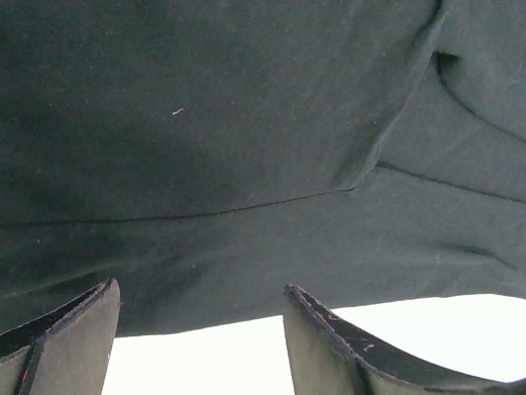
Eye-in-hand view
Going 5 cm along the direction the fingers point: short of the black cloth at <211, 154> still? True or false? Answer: true
